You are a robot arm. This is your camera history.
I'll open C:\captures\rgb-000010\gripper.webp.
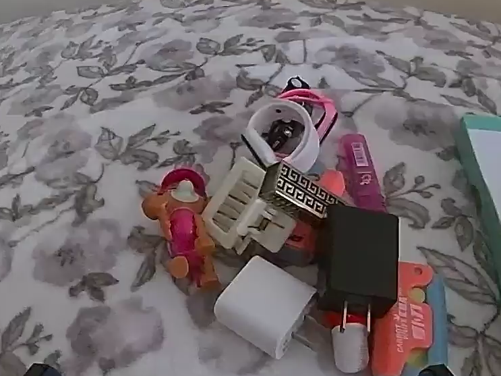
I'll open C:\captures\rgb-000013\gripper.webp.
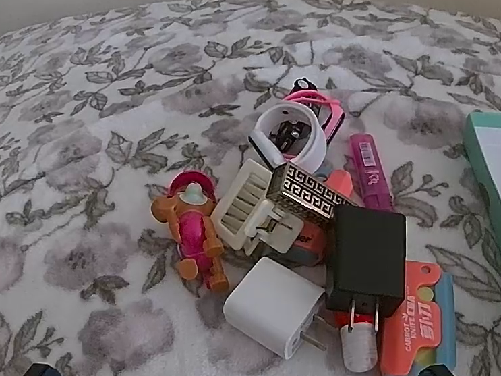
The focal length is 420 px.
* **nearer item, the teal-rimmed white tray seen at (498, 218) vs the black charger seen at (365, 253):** the black charger
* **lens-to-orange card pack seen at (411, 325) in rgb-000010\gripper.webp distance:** 0.202 m
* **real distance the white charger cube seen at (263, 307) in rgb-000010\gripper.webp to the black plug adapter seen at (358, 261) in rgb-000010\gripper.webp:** 0.055 m
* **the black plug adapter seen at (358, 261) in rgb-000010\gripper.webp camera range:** 0.200 m
